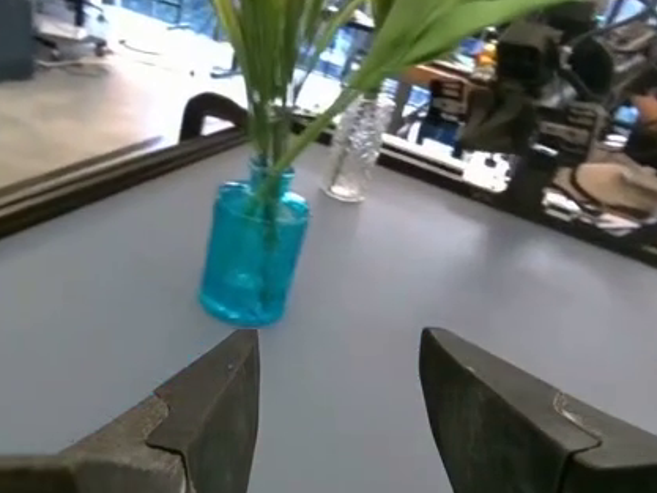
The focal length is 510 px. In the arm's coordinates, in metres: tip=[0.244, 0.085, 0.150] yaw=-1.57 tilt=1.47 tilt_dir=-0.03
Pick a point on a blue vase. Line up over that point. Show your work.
Blue vase: pixel (252, 260)
Spot straight below the gripper: below the image
Offset right in the image ≈ -0.016 m
Offset up in the image ≈ 0.212 m
Image right, in the arm's axes = (cos(yaw), sin(yaw)) = (cos(-1.57), sin(-1.57)) = (0.001, -1.000)
Image up, in the arm's axes = (-sin(yaw), cos(yaw)) = (1.000, 0.001)
Move = offset right × image right + offset up × image up = -0.016 × (0.001, -1.000) + 0.212 × (1.000, 0.001) = (0.212, 0.016) m
New position = tip + move = (0.244, 0.085) + (0.212, 0.016) = (0.456, 0.101) m
Length of the move = √(0.212² + 0.016²) = 0.213 m
Lined up before the move (within 0.02 m)? 0.213 ≥ 0.02, so no
